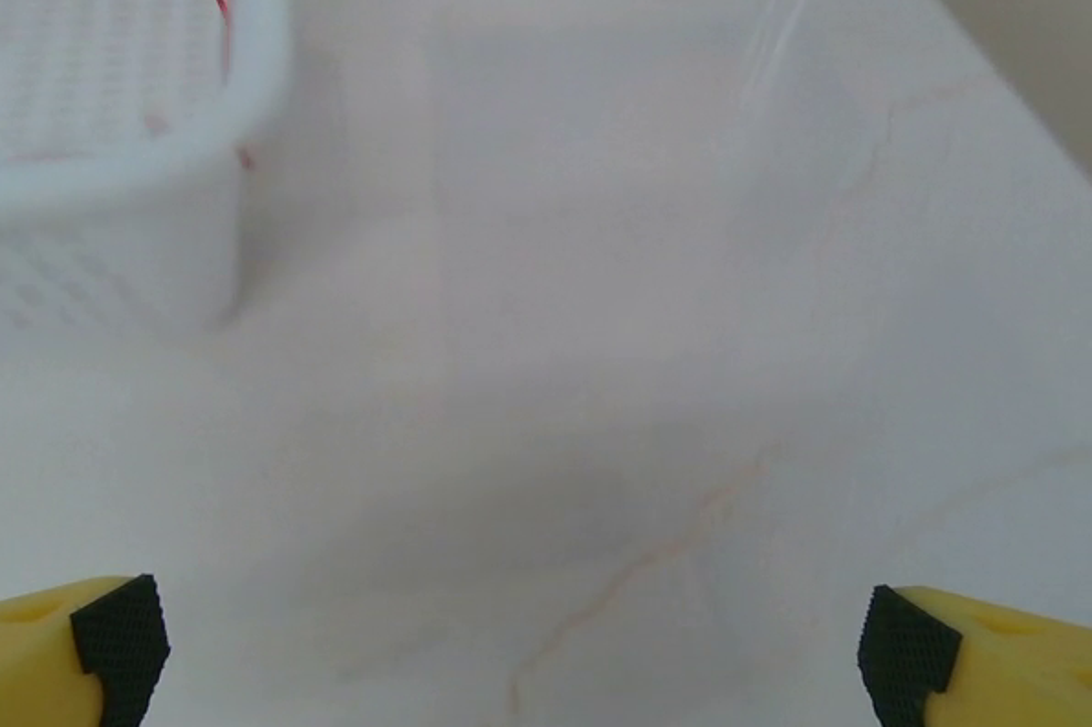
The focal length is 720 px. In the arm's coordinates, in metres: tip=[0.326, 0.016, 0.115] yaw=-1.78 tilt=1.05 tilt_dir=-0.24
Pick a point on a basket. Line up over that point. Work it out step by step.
Basket: pixel (85, 200)
Spot straight below the gripper: (486, 720)
Offset right in the picture ≈ -0.078 m
Offset up in the picture ≈ 0.072 m
Picture right, in the arm's axes = (cos(yaw), sin(yaw)) = (cos(-1.78), sin(-1.78)) = (-0.208, -0.978)
Picture up, in the arm's axes = (-sin(yaw), cos(yaw)) = (0.978, -0.208)
Move = offset right * picture right + offset up * picture up = -0.078 * (-0.208, -0.978) + 0.072 * (0.978, -0.208) = (0.087, 0.061) m
Goal = tip + move = (0.326, 0.016) + (0.087, 0.061) = (0.413, 0.077) m
Length of the move = sqrt(0.087^2 + 0.061^2) = 0.106 m
Lined up already (within 0.02 m)? 0.106 >= 0.02, so no
